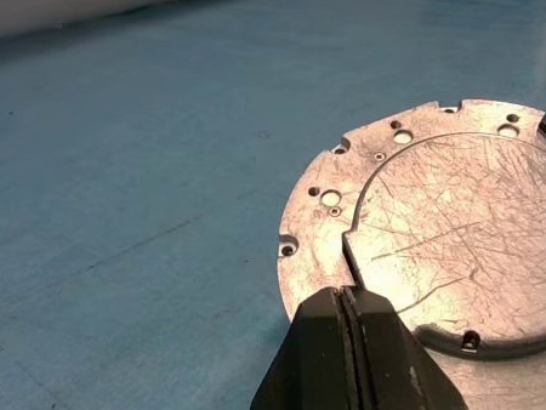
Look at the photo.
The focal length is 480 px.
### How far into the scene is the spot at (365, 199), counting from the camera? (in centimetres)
12.0

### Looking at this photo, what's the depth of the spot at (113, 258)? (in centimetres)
18.2

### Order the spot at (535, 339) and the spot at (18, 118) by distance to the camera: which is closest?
spot at (535, 339)

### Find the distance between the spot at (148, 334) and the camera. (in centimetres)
14.7

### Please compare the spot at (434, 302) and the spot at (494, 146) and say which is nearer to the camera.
spot at (434, 302)

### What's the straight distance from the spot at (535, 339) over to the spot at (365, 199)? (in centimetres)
5.0

